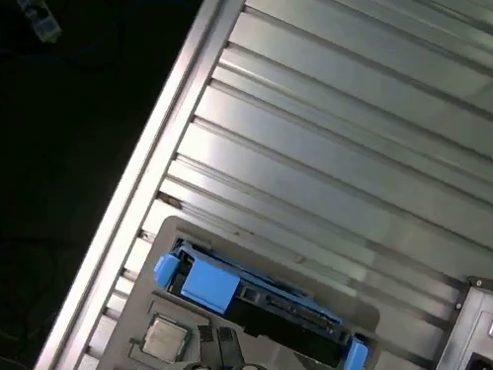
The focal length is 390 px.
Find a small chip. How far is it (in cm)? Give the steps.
Position in the image: (164, 337)
Edge pixels: (147, 331), (182, 349)
Size in pixels = √((182 - 147)² + (349 - 331)²) = 39 px
True size ≈ 3.5 cm
Depth = focal length · true size / size in pixels = 390 · 3.5 / 39 = 35.0 cm
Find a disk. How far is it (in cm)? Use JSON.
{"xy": [270, 304], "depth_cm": 21.1}
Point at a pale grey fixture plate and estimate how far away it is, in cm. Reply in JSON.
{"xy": [171, 239], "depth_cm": 35.5}
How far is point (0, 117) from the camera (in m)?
1.217
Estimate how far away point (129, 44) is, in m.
1.233
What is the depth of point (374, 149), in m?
0.371
